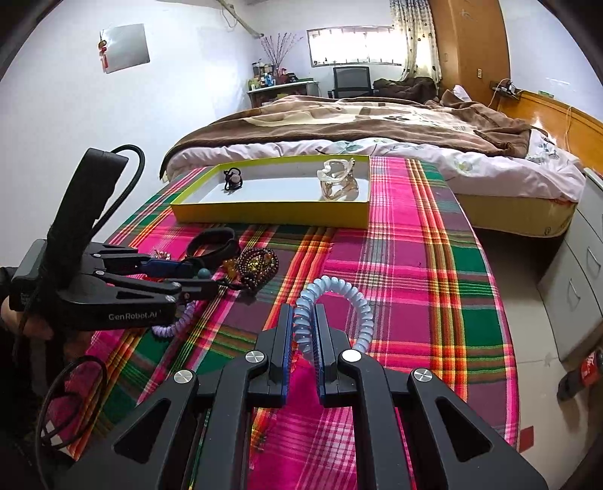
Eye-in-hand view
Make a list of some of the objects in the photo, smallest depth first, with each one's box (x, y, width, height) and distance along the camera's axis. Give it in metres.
- bed: [69, 157, 450, 333]; 0.189 m
- brown beaded hair tie: [223, 248, 56, 47]; 0.216 m
- black hair tie: [184, 227, 56, 47]; 0.259 m
- yellow white shallow box: [171, 155, 199, 74]; 0.341 m
- black hair tie: [223, 167, 20, 24]; 0.368 m
- brown blanket: [159, 91, 371, 87]; 0.976 m
- brown blanket: [373, 77, 65, 27]; 1.730 m
- black office chair: [332, 66, 42, 33]; 2.114 m

